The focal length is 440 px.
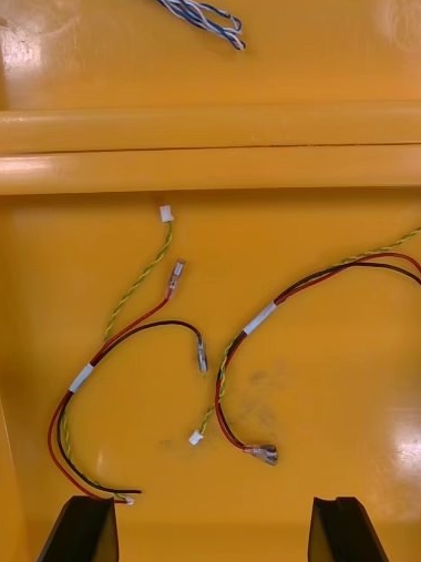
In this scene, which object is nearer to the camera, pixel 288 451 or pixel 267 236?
pixel 267 236

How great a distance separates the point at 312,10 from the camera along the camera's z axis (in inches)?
8.21

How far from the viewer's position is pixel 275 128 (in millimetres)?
165

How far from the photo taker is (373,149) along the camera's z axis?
165 mm

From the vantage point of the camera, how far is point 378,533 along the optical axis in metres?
0.29

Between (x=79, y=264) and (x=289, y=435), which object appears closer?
(x=79, y=264)

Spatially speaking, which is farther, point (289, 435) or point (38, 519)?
point (38, 519)

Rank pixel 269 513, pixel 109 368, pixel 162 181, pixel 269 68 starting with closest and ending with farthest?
pixel 162 181 < pixel 269 68 < pixel 109 368 < pixel 269 513

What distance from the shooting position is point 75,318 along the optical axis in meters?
0.26

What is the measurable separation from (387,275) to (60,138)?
18.0 cm

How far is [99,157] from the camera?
0.17m

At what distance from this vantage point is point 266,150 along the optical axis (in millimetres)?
167

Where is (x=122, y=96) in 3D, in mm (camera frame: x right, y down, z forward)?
(-44, -92, 222)

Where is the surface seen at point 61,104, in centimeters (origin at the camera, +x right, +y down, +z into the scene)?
(-7.5, -8.9, 22.4)

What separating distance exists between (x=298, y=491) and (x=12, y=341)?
0.679 ft

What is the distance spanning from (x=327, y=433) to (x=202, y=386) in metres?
0.09

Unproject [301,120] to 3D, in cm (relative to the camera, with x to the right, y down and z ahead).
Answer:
(3.4, -5.9, 16.4)

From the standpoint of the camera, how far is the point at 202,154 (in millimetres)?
169

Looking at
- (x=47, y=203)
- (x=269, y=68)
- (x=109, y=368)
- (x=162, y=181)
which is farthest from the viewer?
(x=109, y=368)

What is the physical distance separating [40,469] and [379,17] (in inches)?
12.83

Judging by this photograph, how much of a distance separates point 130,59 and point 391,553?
35.3 centimetres

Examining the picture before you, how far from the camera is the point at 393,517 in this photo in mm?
288

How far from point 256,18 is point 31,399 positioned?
248mm
